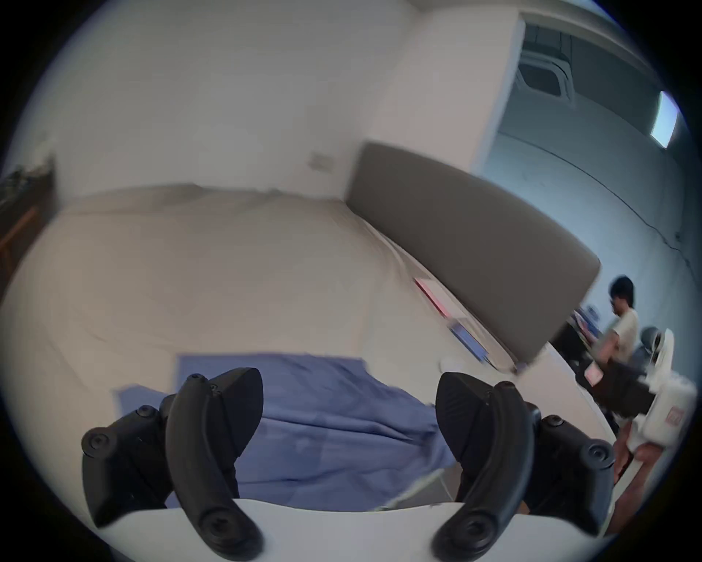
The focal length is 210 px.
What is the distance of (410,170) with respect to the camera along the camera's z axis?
980mm

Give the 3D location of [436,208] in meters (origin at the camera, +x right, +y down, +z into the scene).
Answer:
(0.399, -0.345, 0.885)

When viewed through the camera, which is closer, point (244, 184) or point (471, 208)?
point (471, 208)

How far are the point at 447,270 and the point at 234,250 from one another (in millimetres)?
853

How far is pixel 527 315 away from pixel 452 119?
39.37 inches

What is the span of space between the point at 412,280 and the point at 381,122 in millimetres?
1161

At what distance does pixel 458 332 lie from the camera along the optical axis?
652 mm

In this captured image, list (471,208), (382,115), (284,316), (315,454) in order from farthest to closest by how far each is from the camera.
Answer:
(382,115) > (471,208) > (284,316) > (315,454)

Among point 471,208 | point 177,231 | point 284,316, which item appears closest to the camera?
point 284,316

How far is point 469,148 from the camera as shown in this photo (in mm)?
756

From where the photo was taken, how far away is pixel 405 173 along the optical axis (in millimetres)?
1010

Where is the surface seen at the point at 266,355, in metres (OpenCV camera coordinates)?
(-0.168, 0.146, 0.373)

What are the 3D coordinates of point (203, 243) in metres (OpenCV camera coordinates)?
(-0.491, -0.127, 0.570)

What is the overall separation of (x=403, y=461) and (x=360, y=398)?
151 millimetres

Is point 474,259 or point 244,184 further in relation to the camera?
point 244,184

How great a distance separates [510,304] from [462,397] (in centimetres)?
78.9

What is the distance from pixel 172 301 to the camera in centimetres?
36.4

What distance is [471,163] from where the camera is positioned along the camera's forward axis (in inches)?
30.22

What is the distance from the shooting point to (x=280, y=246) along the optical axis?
2.367 ft

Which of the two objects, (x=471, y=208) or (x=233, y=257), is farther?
(x=471, y=208)

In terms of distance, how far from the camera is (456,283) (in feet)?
2.745

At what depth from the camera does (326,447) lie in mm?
268

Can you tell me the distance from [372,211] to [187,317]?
3.779 ft
